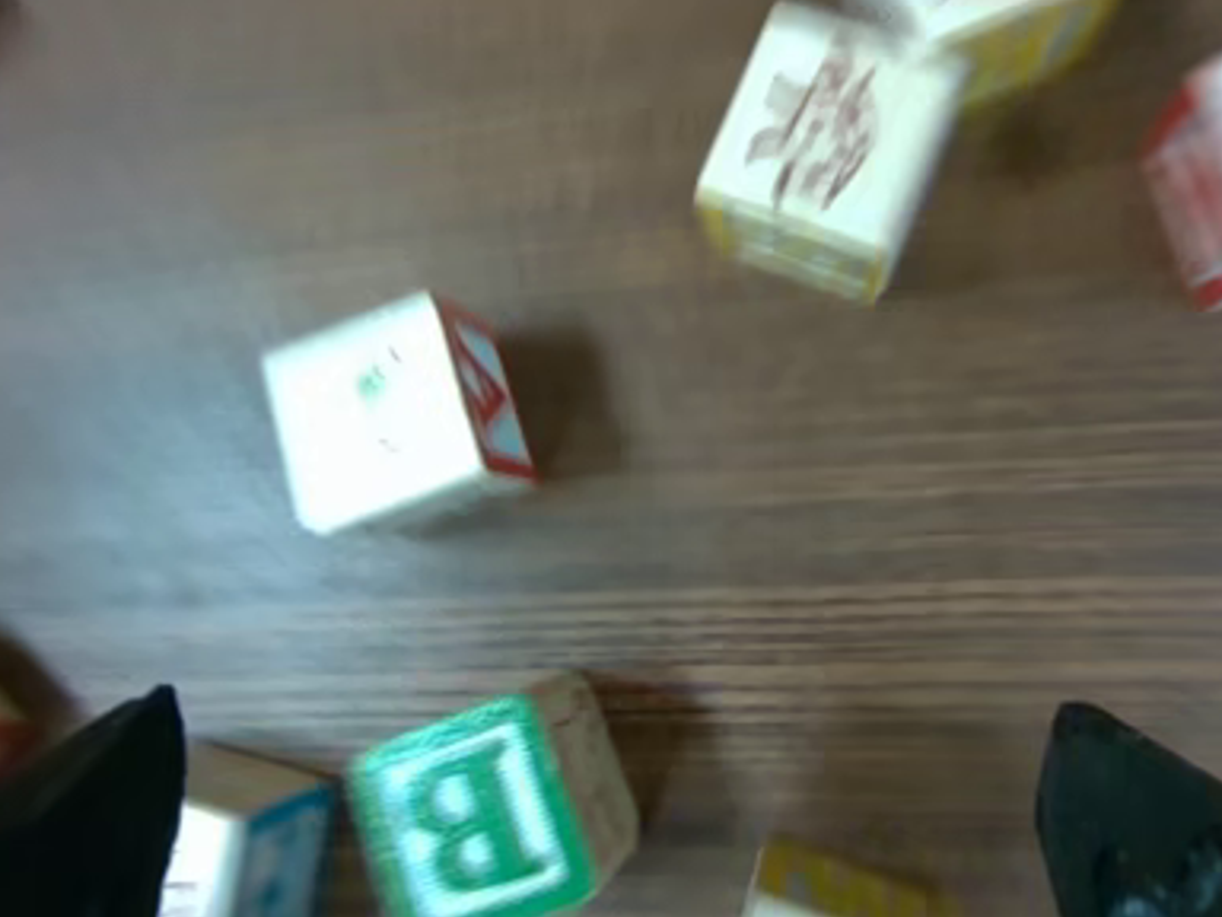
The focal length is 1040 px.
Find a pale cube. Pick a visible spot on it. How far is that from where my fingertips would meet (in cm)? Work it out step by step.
Where the fingertips would meet: at (608, 752), depth ≈ 9.5 cm
Pale cube: at (822, 163), depth ≈ 15.0 cm
Ahead = object depth - fingertip depth = 15.0 - 9.5 = 5.5 cm
Right of the fingertips ≈ 3.1 cm
Down from the fingertips ≈ -6.5 cm
Distance = sqrt(ahead^2 + right^2 + down^2) = sqrt(5.5^2 + 3.1^2 + (-6.5)^2) = 9.1 cm
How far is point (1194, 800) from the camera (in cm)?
7.3
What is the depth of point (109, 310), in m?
0.209
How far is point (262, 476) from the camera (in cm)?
19.5
